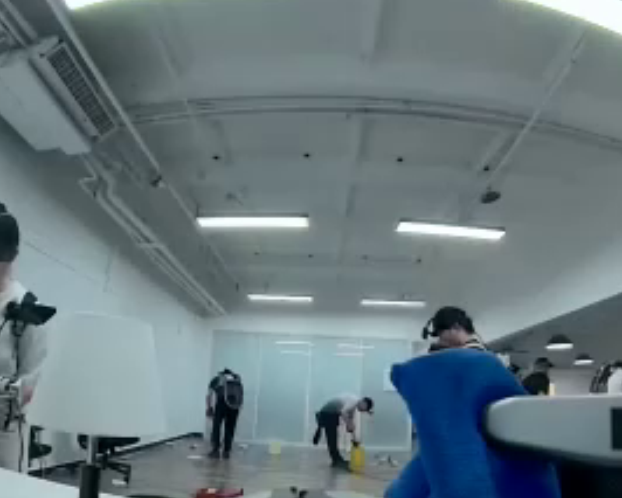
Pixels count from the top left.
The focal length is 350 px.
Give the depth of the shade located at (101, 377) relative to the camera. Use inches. 16.1
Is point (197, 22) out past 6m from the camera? No.
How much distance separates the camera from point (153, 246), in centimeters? 443.0
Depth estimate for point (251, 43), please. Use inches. 102.5
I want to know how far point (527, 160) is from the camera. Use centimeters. 363.7
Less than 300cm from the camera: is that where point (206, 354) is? No.
